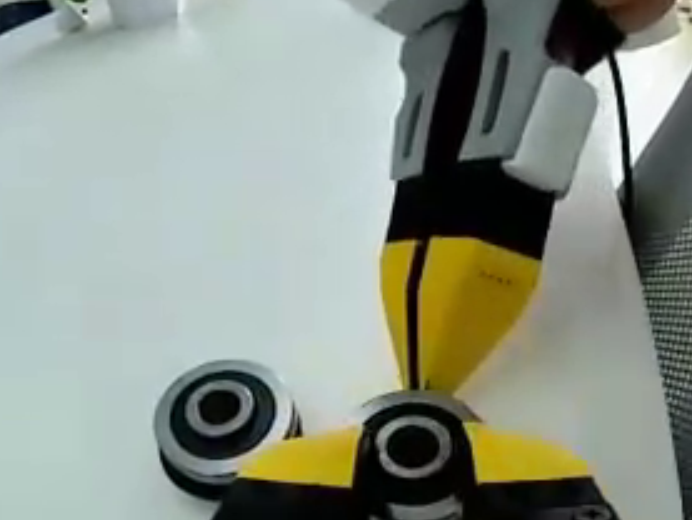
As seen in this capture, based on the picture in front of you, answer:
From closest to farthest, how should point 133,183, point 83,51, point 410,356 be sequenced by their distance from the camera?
point 410,356
point 133,183
point 83,51

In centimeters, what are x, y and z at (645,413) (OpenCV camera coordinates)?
(9.2, 5.2, 14.4)

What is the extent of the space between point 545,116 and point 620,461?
103mm

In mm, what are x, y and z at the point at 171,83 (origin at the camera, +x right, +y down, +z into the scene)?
(-167, -156, 454)

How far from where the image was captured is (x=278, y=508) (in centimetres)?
8.1

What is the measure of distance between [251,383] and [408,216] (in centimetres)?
7.3

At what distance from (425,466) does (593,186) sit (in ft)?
0.622

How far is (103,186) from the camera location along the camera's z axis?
0.303m

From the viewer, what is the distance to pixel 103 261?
0.240 m

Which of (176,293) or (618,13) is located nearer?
(618,13)

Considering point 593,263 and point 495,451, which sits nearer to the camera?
point 495,451

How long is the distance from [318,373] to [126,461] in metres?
0.072

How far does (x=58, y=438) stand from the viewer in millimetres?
158

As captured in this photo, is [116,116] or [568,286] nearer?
[568,286]

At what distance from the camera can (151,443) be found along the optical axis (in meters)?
0.158

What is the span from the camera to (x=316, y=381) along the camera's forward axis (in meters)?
0.175

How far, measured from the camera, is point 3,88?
54.6cm

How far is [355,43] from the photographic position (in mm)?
504

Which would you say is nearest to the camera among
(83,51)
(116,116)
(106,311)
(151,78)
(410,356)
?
(410,356)

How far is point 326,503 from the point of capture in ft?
0.272

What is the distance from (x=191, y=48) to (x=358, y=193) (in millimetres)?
407

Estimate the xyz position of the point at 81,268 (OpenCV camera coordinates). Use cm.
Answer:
(-13.0, 0.8, 23.6)

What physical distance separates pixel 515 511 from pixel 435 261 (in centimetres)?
8.0
